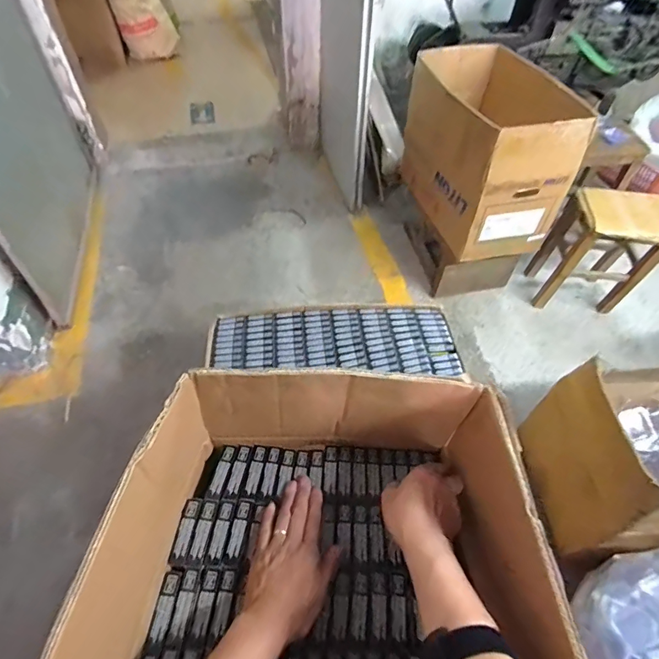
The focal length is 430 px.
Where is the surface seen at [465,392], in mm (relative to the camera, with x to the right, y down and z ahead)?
(143, 66, 450)

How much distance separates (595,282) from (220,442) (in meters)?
1.929

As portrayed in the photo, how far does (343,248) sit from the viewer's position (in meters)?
2.062

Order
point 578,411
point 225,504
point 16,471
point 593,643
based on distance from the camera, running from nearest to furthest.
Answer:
point 225,504 → point 593,643 → point 578,411 → point 16,471

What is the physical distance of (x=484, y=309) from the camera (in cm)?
188.1

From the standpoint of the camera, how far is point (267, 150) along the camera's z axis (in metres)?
2.597

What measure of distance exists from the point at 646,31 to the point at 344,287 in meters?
1.744

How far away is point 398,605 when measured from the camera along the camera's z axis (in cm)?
47.2

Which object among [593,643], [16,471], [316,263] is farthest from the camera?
[316,263]

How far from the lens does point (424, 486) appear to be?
0.459 metres

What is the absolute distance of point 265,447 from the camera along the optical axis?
57.2cm

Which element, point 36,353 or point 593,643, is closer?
point 593,643

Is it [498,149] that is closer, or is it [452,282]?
[498,149]

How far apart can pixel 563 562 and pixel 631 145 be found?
1653 millimetres

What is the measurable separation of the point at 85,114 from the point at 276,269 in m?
1.283

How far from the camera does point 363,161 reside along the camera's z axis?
2032 millimetres

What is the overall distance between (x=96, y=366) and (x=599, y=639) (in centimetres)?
164.1

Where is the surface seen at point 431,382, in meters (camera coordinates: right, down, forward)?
(0.107, 0.055, 0.448)

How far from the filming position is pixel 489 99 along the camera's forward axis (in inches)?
70.73

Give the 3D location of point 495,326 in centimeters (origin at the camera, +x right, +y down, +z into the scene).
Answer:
(70.9, -1.3, 182.9)

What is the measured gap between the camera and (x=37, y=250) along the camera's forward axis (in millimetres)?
1412

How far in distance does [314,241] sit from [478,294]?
805 millimetres

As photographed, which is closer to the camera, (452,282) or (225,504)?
(225,504)
